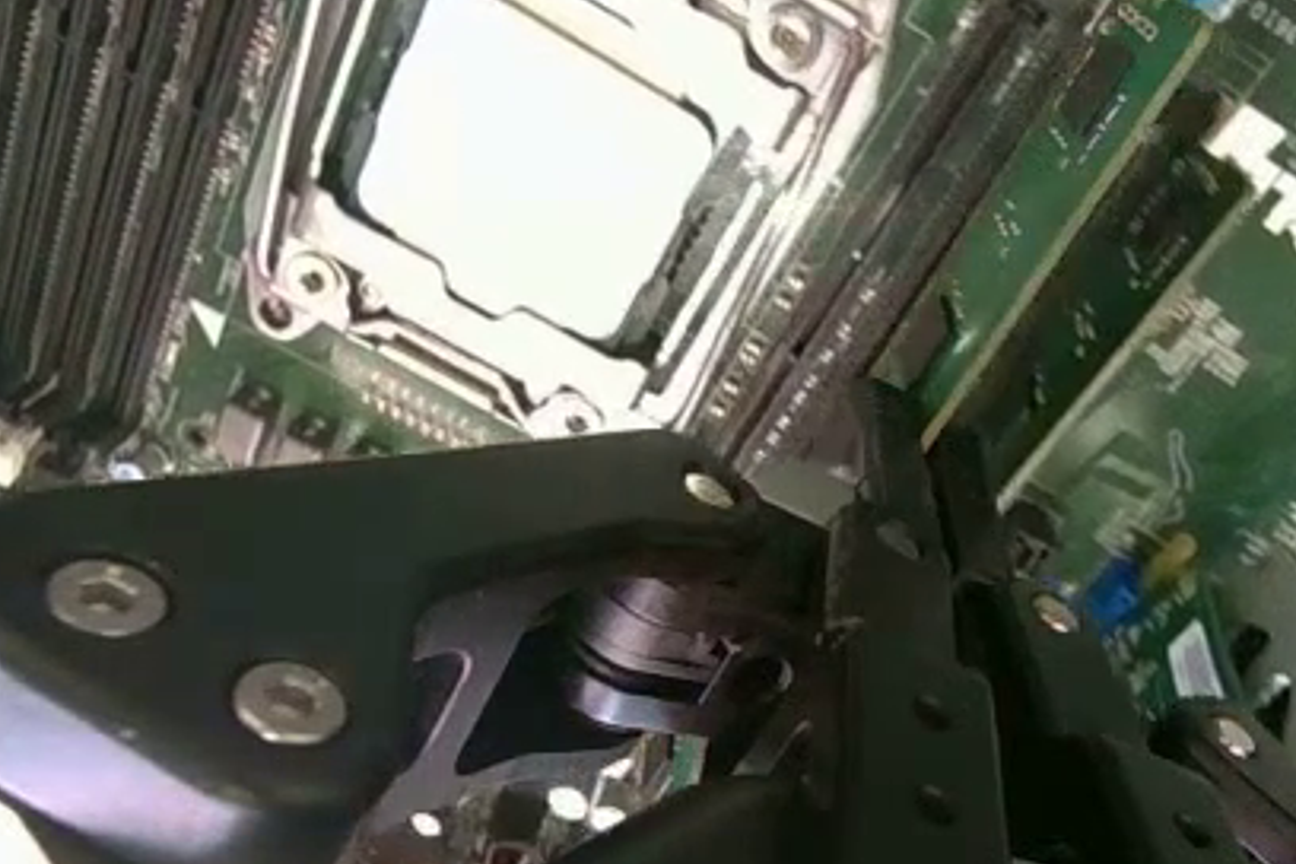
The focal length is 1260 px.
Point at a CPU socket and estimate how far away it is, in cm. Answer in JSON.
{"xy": [570, 131], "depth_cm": 17.6}
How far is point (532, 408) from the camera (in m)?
0.205
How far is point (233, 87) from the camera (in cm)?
18.4
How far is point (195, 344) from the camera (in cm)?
20.9
